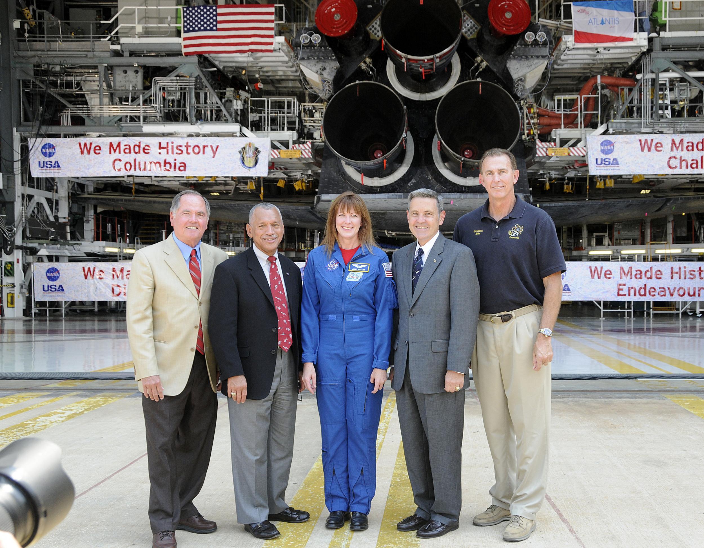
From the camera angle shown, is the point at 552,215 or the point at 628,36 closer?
the point at 628,36

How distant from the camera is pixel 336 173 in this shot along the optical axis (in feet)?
27.2

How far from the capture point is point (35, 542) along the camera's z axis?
0.82 metres

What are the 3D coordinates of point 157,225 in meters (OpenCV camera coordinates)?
(-7.71, -1.93, 22.38)

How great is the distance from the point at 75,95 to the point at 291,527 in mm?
18514

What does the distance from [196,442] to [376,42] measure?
251 inches

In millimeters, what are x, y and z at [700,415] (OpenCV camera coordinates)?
(3255, 1327, 5270)

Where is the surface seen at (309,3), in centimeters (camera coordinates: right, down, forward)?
(-136, -860, 1791)

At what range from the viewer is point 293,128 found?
16969 mm

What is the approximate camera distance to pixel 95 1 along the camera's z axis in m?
20.1

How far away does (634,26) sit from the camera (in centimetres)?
1266

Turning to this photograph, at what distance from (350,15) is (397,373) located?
5725mm

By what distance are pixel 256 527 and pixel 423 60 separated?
5619 mm

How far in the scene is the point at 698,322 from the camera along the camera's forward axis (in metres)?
14.6

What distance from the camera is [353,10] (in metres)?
7.32

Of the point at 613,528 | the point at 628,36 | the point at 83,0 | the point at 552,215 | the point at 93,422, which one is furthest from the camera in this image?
the point at 83,0

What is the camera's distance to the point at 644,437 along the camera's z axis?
182 inches

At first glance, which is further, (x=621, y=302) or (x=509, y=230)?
(x=621, y=302)

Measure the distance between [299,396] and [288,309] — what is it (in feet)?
10.5

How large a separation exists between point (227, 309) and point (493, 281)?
1.50 m

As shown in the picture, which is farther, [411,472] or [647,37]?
[647,37]

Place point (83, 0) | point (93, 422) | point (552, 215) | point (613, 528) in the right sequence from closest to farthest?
point (613, 528), point (93, 422), point (552, 215), point (83, 0)

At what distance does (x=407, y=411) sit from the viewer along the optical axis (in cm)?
321
